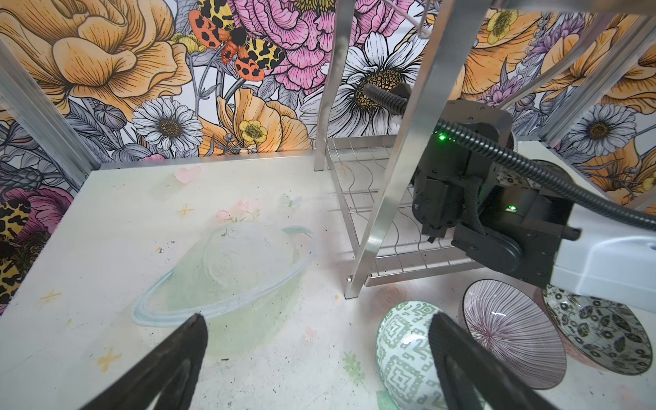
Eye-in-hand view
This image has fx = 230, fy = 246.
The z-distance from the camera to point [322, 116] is 407 millimeters.
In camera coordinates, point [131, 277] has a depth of 345 millimeters.
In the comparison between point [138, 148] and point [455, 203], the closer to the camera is point [455, 203].
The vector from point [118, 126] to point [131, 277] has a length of 302 millimeters.
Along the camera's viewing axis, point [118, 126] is 466 millimeters out.
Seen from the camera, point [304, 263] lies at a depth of 377 millimeters.
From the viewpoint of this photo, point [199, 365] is 87 millimeters away.
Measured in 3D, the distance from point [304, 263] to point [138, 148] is 445 millimeters.
